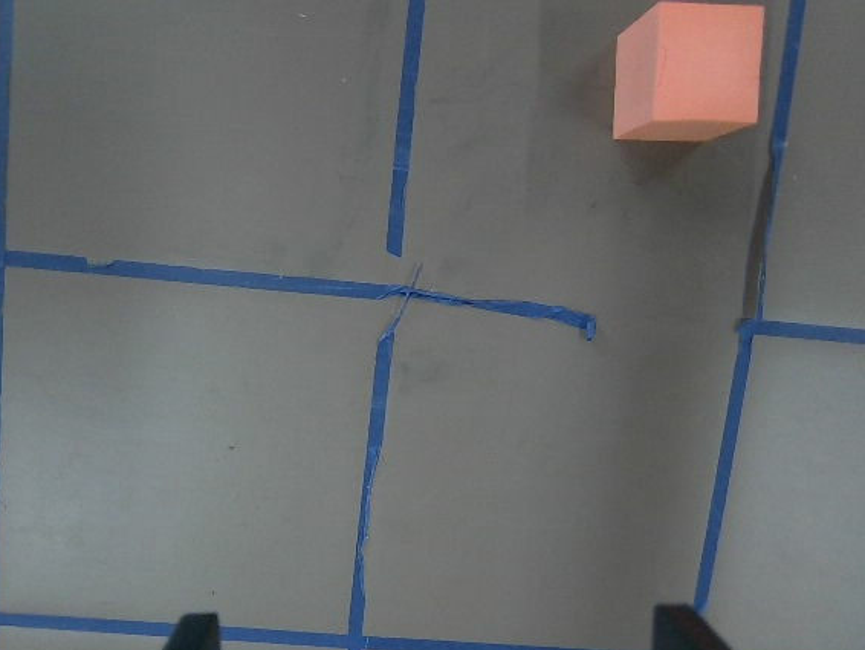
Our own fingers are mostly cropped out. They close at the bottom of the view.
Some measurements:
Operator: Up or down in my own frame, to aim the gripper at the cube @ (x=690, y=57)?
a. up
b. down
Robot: a. up
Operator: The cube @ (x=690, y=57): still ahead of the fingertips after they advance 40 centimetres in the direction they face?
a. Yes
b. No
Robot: b. No
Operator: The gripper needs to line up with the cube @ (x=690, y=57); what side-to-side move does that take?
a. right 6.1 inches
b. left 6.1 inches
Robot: a. right 6.1 inches
